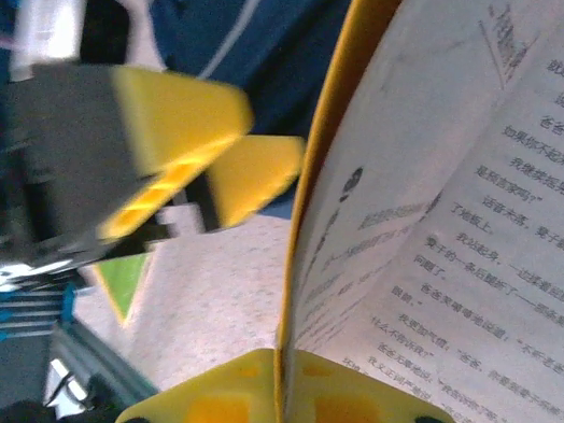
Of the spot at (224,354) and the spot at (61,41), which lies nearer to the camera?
the spot at (61,41)
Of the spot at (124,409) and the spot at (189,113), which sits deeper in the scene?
the spot at (124,409)
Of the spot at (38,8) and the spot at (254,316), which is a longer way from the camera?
the spot at (254,316)
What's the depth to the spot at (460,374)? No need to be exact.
204 mm
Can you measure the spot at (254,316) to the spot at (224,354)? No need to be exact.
57 mm
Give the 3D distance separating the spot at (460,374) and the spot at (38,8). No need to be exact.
264 mm
